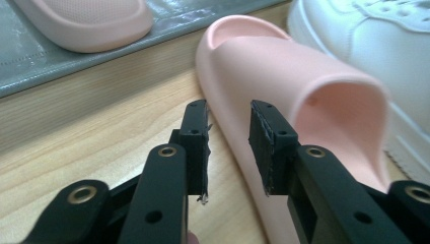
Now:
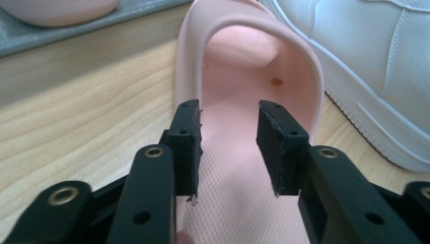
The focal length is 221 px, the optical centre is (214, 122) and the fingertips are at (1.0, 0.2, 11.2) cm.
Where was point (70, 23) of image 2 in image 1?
[106, 49]
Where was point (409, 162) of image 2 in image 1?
out of view
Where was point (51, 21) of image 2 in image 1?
[89, 48]
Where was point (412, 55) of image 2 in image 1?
out of view
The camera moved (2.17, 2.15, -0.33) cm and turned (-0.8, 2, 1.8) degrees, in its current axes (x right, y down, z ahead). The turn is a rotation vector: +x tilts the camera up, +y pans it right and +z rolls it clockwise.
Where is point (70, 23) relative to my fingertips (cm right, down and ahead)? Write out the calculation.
Match in image 1: (106, 49)
Lens distortion: small
With the camera's turn undone = (106, 49) rotated by (0.8, -2, -1.8) degrees = (93, 48)
Shift in y = 48 - 23 = 25 px
Pixels from centre = 48 - 122 = -74 px
Depth = (focal length × move down - pixels from centre × move ahead) / shift = (221 × 2.15 - (-74) × (-0.33)) / 25 = (475.15 - 24.42) / 25 = 450.73 / 25 = 18.0 cm
Right of the camera ≈ -11.9 cm
Down from the camera ≈ -8.1 cm
Offset = (right, down, depth) - fingertips = (-11.9, -8.1, 18.0) - (1.0, 0.2, 11.2) = (-12.9, -8.3, 6.8) cm
Between the fingers? no
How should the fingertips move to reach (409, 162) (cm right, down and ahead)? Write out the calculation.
Match in image 1: out of view, so can't triangulate
Estimated depth ≈ 18.4 cm
Right of the camera ≈ 16.4 cm
Down from the camera ≈ 3.4 cm
Offset = (right, down, depth) - fingertips = (16.4, 3.4, 18.4) - (1.0, 0.2, 11.2) = (15.4, 3.2, 7.2) cm
Between the fingers? no
